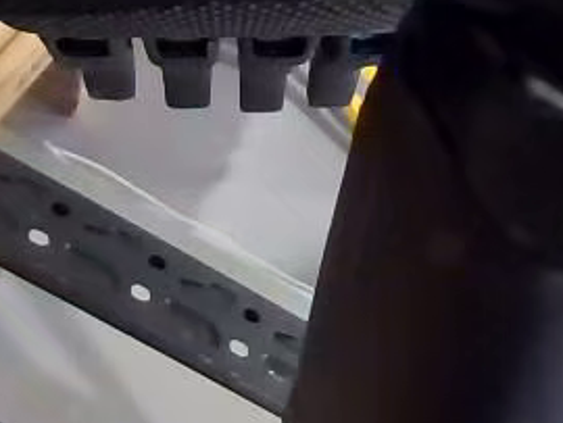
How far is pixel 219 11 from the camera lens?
70 millimetres

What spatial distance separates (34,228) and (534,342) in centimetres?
31.7

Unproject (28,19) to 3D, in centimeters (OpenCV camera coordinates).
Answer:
(-3.3, -2.5, 7.6)

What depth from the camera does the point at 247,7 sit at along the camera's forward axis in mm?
69

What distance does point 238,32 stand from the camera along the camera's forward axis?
8.3 centimetres

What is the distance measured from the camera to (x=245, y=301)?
373 millimetres

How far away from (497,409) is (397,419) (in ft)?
0.04

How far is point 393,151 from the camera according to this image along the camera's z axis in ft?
0.20

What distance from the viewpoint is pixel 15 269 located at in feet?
1.05

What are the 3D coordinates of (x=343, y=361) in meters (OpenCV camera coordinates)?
(0.006, 0.016, 0.070)

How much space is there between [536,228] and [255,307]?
0.33 m

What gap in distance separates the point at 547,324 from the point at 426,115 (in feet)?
0.07

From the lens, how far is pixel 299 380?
81 millimetres

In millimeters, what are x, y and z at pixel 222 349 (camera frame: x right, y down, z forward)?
(-34, 76, 352)

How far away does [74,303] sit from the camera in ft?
1.08

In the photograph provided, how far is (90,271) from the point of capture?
1.102 ft
